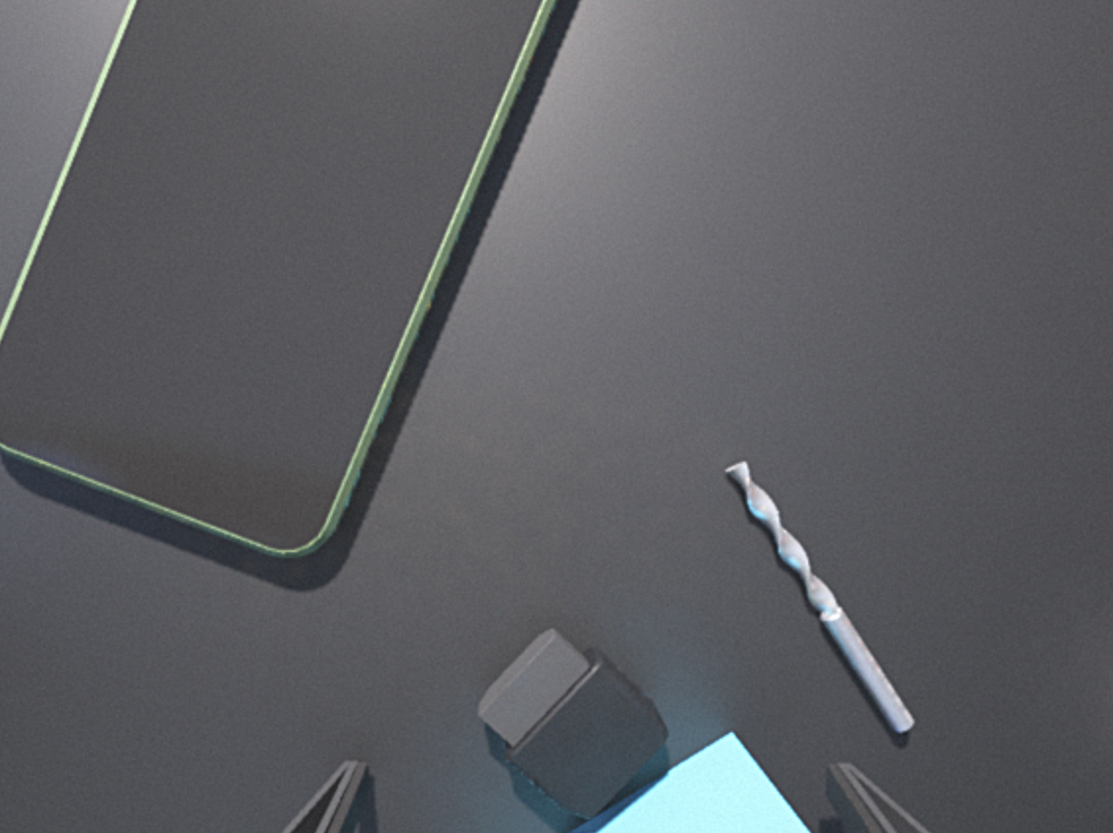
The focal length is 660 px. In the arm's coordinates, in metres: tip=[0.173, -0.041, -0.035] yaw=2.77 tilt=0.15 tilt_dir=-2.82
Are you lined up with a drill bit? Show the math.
Drill bit: at (826, 606)
Where the gripper would land: (588, 756)
Error right in the image ~ 0.056 m
Error up in the image ~ 0.035 m
Image right, in the arm's axes = (cos(yaw), sin(yaw)) = (cos(2.77), sin(2.77)) = (-0.932, 0.363)
Image up, in the arm's axes = (-sin(yaw), cos(yaw)) = (-0.363, -0.932)
Move = error right * image right + error up * image up = 0.056 * (-0.932, 0.363) + 0.035 * (-0.363, -0.932) = (-0.065, -0.012) m
Target = tip + move = (0.173, -0.041) + (-0.065, -0.012) = (0.108, -0.053) m
Distance to move = sqrt((-0.065)**2 + (-0.012)**2) = 0.066 m
Lined up (within 0.02 m)? 0.066 >= 0.02, so no
